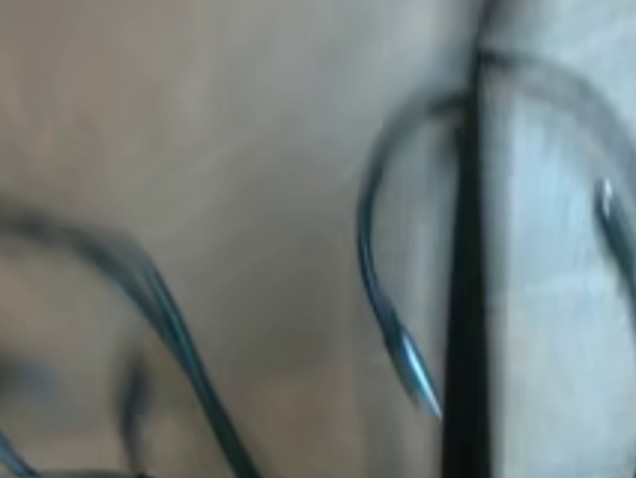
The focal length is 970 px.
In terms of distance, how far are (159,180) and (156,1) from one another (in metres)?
0.069

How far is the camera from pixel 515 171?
0.378 metres

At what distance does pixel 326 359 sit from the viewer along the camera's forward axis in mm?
388

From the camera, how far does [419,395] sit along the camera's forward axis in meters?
0.384

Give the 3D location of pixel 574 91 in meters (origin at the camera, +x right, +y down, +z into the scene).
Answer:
(0.101, -0.058, 0.375)

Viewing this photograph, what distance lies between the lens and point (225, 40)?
0.392m

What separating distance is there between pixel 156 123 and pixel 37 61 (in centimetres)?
5.2

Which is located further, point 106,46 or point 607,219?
point 106,46

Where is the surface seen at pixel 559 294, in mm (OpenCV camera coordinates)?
(96, 22, 376)

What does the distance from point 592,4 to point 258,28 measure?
0.430 feet

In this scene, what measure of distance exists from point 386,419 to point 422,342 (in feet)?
0.112

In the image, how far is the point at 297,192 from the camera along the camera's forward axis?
38.9cm

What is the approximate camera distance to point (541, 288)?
0.377 m

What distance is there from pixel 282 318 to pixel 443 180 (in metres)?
0.083

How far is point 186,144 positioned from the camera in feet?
1.293

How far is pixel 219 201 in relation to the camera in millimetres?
393

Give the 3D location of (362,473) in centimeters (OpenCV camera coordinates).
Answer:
(1.9, 9.4, 38.6)

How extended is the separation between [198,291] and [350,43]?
0.114m

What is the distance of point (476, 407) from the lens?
381 millimetres
